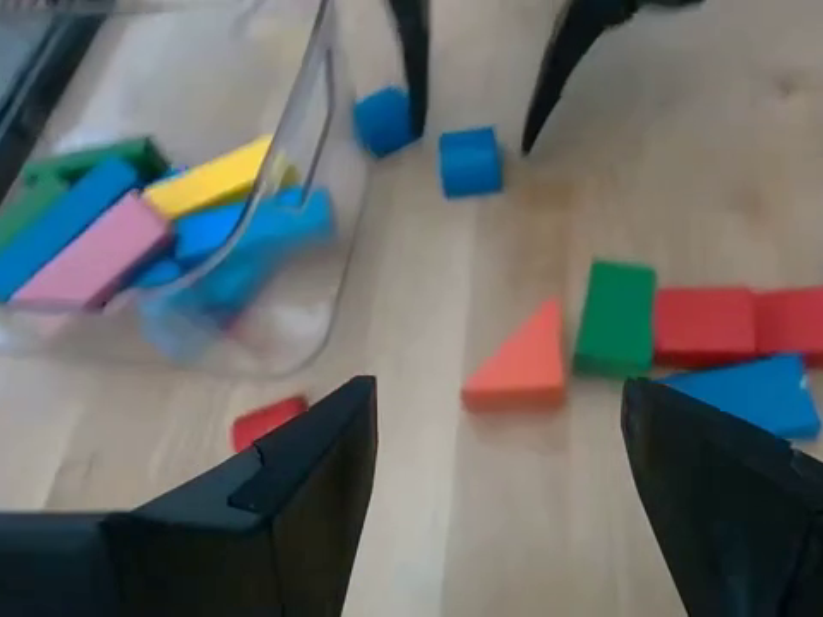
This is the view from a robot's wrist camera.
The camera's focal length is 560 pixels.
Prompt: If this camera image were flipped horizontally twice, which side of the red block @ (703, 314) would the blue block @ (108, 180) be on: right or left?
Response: Left.

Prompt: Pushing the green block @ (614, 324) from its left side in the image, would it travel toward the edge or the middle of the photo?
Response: The edge.

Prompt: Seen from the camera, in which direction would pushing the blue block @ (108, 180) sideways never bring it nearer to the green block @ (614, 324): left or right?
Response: Left.

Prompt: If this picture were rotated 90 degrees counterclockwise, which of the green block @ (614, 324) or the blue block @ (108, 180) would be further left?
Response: The blue block.

